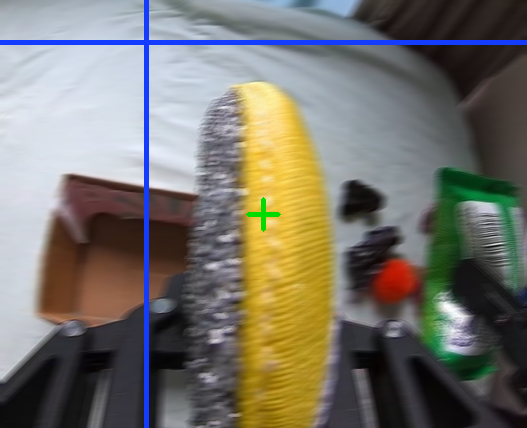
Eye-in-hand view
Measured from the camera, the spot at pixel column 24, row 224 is 33.6 cm away.
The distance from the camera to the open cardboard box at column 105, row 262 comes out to 36.1 cm.
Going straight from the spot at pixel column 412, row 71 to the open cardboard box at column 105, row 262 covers 84.2 cm.
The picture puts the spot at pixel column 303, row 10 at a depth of 68.1 cm.
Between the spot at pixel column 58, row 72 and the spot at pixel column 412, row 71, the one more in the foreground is the spot at pixel column 58, row 72.
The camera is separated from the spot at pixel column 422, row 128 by 62.1 cm.
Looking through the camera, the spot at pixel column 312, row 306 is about 6.2 cm away.
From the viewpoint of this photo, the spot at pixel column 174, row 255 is 38.9 cm away.
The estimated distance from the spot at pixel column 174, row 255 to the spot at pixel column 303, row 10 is 73.8 cm.
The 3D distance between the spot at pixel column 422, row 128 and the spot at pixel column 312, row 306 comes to 71.1 cm.
